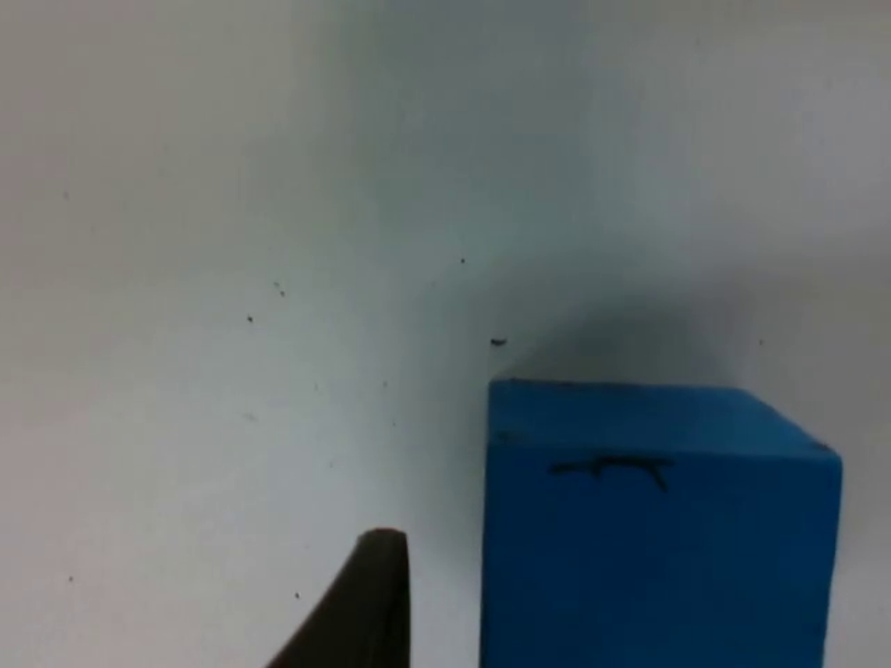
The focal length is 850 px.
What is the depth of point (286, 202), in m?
0.166
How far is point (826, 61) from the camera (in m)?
0.158
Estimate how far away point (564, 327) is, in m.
0.168
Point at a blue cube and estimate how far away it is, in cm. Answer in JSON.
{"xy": [661, 522], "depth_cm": 12.2}
